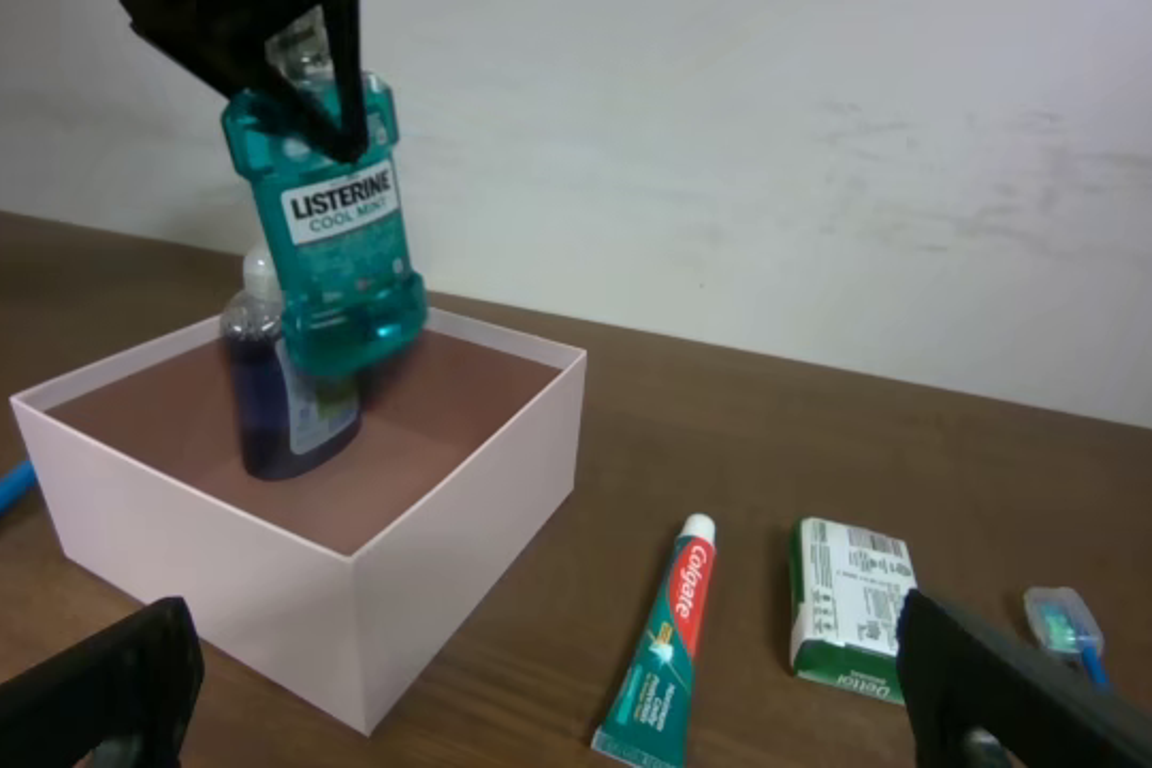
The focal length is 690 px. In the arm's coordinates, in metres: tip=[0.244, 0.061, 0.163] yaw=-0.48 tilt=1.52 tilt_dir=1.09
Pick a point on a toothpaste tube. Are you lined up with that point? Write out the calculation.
Toothpaste tube: pixel (638, 737)
Spot straight below the gripper: below the picture
Gap right in the picture ≈ 0.051 m
Gap up in the picture ≈ 0.102 m
Picture right, in the arm's axes = (cos(yaw), sin(yaw)) = (cos(-0.48), sin(-0.48)) = (0.887, -0.462)
Picture up, in the arm's axes = (-sin(yaw), cos(yaw)) = (0.462, 0.887)
Move = gap right · picture right + gap up · picture up = 0.051 · (0.887, -0.462) + 0.102 · (0.462, 0.887) = (0.092, 0.067) m
Target = tip + move = (0.244, 0.061) + (0.092, 0.067) = (0.336, 0.128) m
Distance to move = √(0.092² + 0.067²) = 0.114 m
Lined up (within 0.02 m)? 0.114 ≥ 0.02, so no
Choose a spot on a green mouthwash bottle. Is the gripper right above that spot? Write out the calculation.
Green mouthwash bottle: pixel (331, 214)
Spot straight below the gripper: below the picture
Gap right in the picture ≈ -0.092 m
Gap up in the picture ≈ 0.241 m
Picture right, in the arm's axes = (cos(yaw), sin(yaw)) = (cos(-0.48), sin(-0.48)) = (0.887, -0.462)
Picture up, in the arm's axes = (-sin(yaw), cos(yaw)) = (0.462, 0.887)
Move = gap right · picture right + gap up · picture up = -0.092 · (0.887, -0.462) + 0.241 · (0.462, 0.887) = (0.030, 0.256) m
Target = tip + move = (0.244, 0.061) + (0.030, 0.256) = (0.274, 0.317) m
Distance to move = √(0.030² + 0.256²) = 0.258 m
Lined up (within 0.02 m)? 0.258 ≥ 0.02, so no
